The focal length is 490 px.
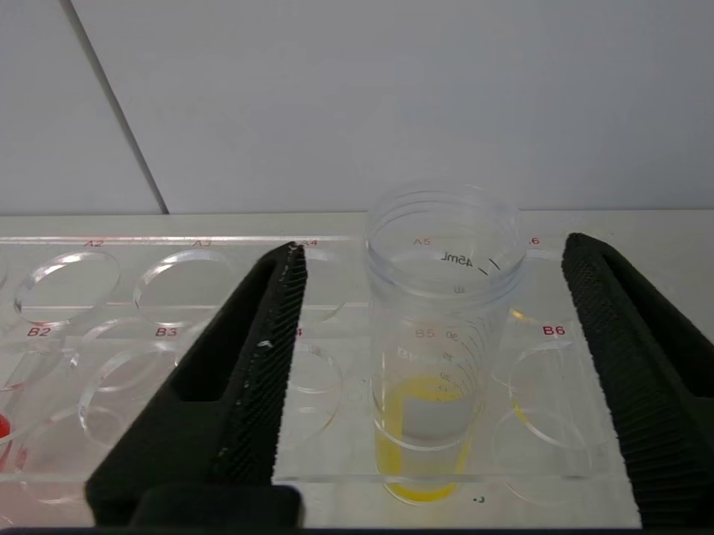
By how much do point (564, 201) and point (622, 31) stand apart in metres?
0.09

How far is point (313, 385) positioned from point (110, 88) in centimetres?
17.0

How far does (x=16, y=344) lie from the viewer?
23.1 centimetres

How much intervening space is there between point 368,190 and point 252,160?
0.210ft

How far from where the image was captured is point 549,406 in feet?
0.60

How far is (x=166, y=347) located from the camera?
0.21m

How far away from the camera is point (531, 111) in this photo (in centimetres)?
23.2

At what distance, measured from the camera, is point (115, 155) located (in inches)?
10.45

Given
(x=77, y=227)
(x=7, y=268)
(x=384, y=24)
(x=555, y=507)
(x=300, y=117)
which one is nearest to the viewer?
(x=555, y=507)

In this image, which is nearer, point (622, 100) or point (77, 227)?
point (622, 100)

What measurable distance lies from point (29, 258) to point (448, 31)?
0.805 ft

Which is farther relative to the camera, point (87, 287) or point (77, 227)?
point (77, 227)

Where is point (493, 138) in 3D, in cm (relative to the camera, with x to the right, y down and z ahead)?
(7.1, -6.6, 24.4)

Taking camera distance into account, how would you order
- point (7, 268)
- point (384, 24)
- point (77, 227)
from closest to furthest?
point (384, 24), point (7, 268), point (77, 227)

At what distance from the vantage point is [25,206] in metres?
0.30

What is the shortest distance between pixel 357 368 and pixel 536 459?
3.00 inches

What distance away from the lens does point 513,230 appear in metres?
0.25

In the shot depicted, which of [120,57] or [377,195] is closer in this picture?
[120,57]

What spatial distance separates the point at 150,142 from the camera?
0.26 meters

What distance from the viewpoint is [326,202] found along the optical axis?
28.1 centimetres

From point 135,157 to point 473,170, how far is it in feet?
0.59

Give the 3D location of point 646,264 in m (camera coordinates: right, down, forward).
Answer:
(0.150, -0.002, 0.239)

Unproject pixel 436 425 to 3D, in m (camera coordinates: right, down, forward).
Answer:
(0.019, 0.037, 0.113)
